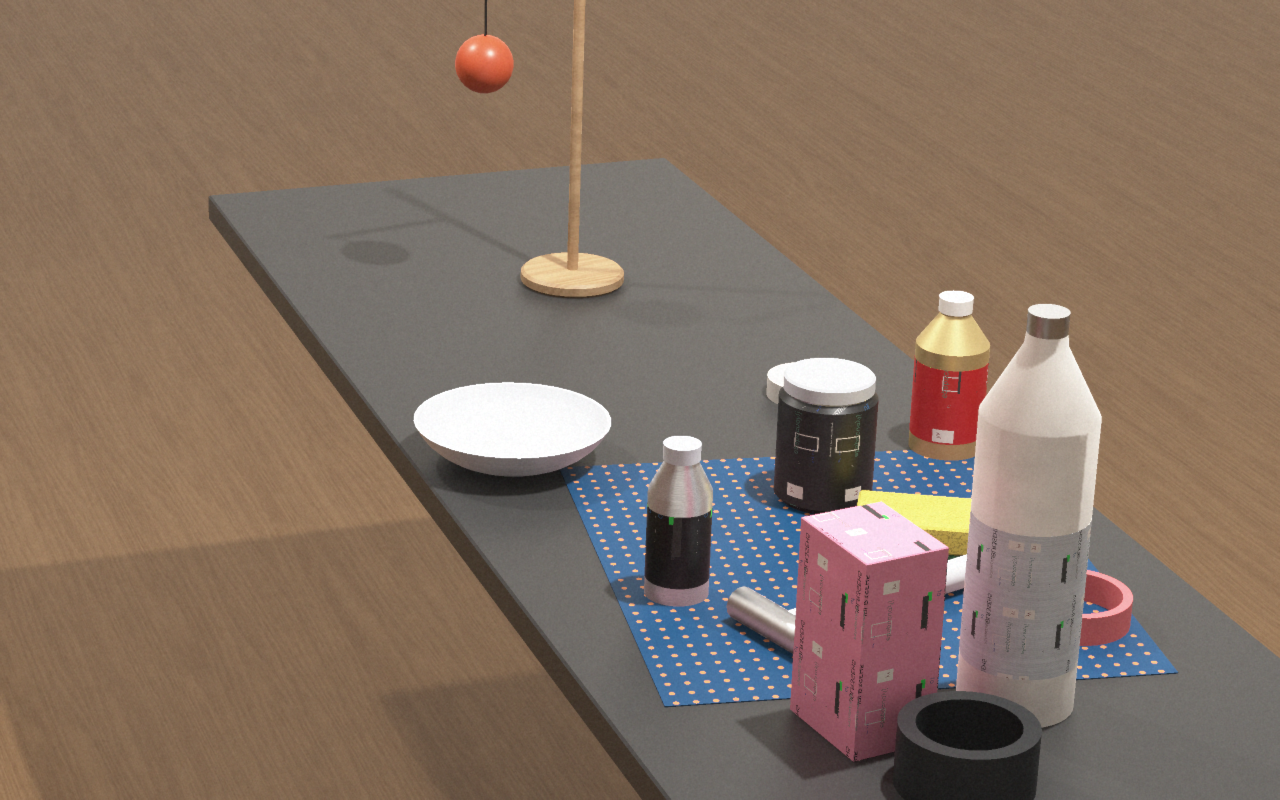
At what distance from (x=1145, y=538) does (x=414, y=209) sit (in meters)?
1.353

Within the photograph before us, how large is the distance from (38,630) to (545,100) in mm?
2466

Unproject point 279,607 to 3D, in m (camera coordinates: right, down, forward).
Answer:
(-0.462, 0.266, 3.888)

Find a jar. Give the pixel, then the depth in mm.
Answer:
(825,434), 2539 mm

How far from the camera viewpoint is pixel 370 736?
3.578 meters

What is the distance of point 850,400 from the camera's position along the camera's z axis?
253.5cm

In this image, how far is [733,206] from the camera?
5.458 meters

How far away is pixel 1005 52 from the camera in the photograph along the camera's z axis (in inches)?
255.31

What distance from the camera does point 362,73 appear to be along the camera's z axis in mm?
6171

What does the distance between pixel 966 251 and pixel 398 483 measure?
4.611 ft

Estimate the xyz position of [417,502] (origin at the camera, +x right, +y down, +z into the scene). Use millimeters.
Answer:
(-309, 142, 4207)

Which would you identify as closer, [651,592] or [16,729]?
[651,592]

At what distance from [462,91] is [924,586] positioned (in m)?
4.038

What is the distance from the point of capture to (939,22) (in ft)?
21.973

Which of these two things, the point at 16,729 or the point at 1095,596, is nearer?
the point at 1095,596

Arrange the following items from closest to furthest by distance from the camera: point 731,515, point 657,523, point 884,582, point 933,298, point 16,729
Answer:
point 884,582
point 657,523
point 731,515
point 16,729
point 933,298

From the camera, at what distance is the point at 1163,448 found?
14.689ft

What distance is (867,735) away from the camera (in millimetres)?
2170
